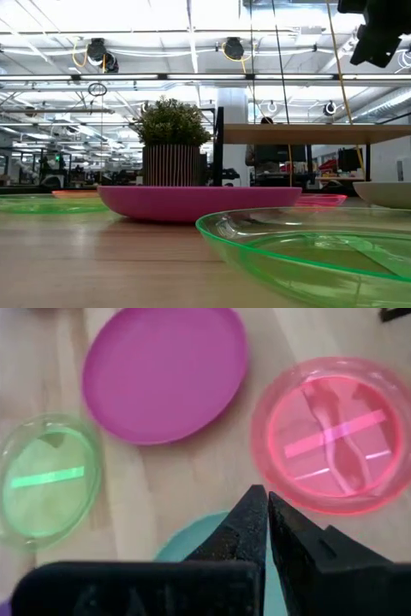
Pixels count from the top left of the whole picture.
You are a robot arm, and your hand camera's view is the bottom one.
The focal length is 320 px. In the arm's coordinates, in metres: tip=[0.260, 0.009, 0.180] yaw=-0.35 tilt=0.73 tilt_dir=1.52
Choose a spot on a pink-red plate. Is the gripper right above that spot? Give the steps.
Pink-red plate: at (338, 436)
Spot straight below the gripper: (296, 529)
Offset right in the image ~ 0.044 m
Offset up in the image ~ 0.086 m
Image right, in the arm's axes = (cos(yaw), sin(yaw)) = (cos(-0.35), sin(-0.35)) = (0.939, -0.343)
Image up, in the arm's axes = (-sin(yaw), cos(yaw)) = (0.343, 0.939)
Move = offset right * image right + offset up * image up = 0.044 * (0.939, -0.343) + 0.086 * (0.343, 0.939) = (0.071, 0.066) m
Goal = tip + move = (0.260, 0.009) + (0.071, 0.066) = (0.331, 0.075) m
Distance to move = sqrt(0.071**2 + 0.066**2) = 0.097 m
Lined up (within 0.02 m)? 0.097 >= 0.02, so no
